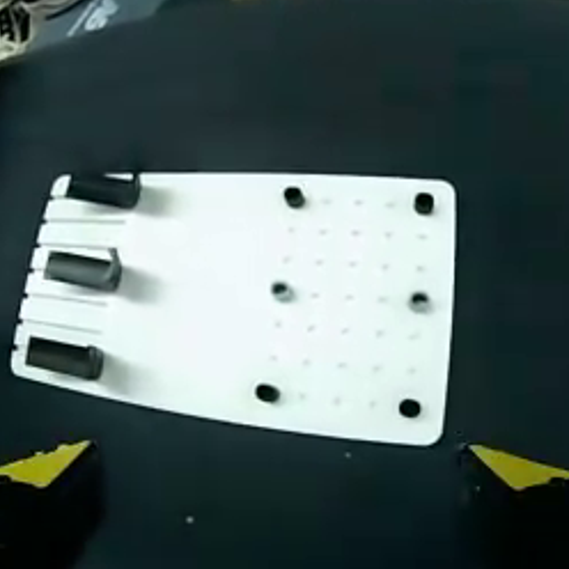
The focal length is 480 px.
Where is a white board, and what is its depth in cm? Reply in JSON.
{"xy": [196, 329], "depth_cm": 29.5}
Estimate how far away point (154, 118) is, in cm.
36.2
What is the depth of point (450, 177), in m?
0.295
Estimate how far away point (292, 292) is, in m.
0.287
